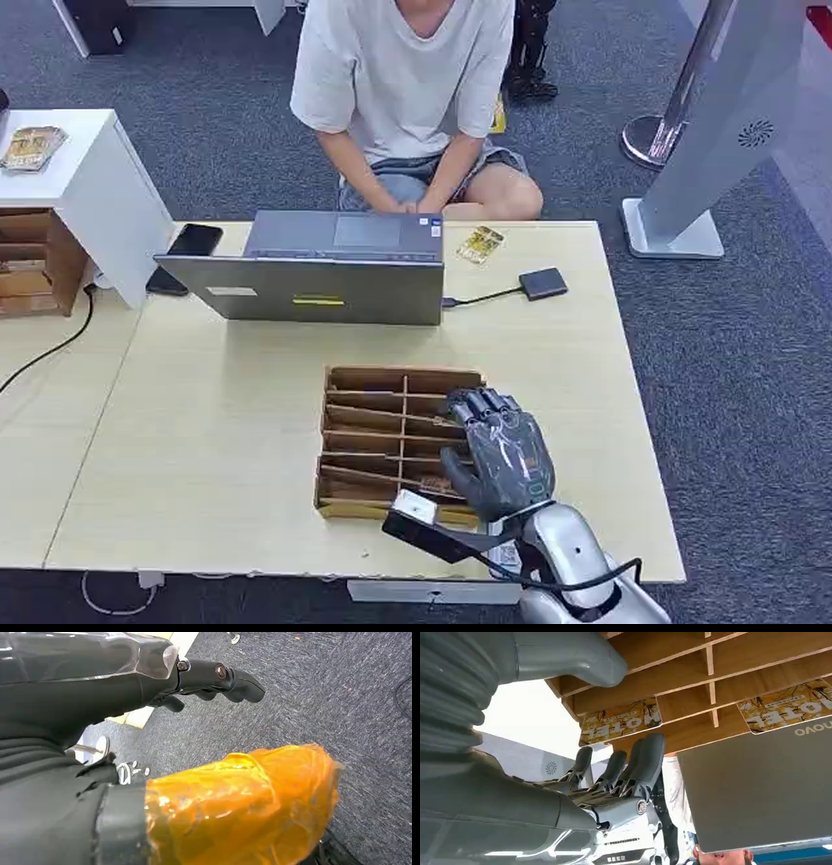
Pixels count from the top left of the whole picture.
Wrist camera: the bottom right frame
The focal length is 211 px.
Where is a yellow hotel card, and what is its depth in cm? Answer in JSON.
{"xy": [621, 721], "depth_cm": 13.8}
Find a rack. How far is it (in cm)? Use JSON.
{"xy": [691, 665], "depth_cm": 14.2}
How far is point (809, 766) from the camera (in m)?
0.237
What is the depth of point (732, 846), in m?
0.229
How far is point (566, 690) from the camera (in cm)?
14.3
